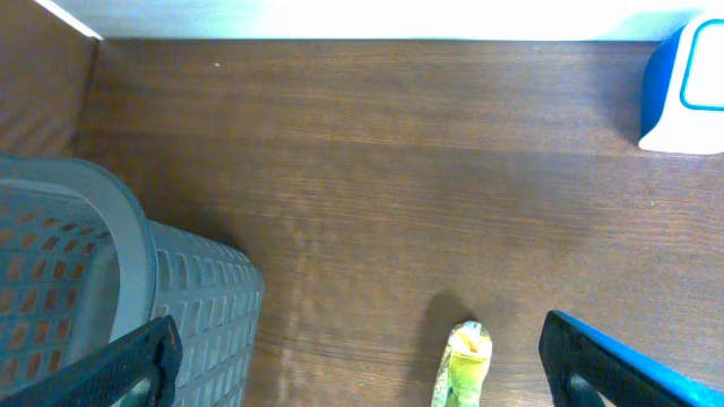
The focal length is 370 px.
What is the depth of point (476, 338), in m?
0.397
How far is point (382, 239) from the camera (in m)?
0.460
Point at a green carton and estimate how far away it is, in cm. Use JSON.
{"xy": [464, 364], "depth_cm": 38.4}
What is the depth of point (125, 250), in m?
0.197
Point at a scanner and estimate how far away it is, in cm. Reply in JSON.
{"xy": [684, 92], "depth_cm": 37.1}
